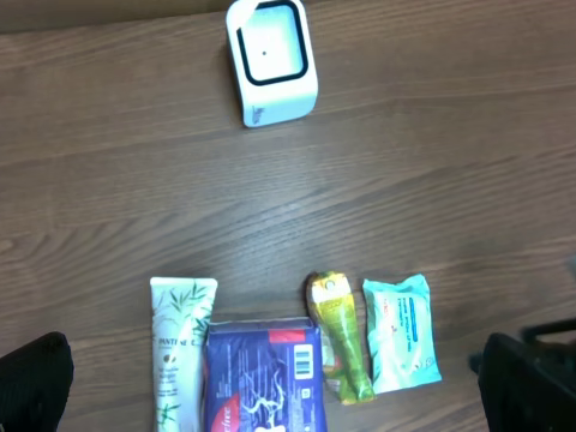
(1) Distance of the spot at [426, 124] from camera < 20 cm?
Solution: No.
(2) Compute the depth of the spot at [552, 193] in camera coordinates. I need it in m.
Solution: 0.54
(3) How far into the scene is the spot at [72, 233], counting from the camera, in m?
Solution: 0.43
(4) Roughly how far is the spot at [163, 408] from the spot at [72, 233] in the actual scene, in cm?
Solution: 22
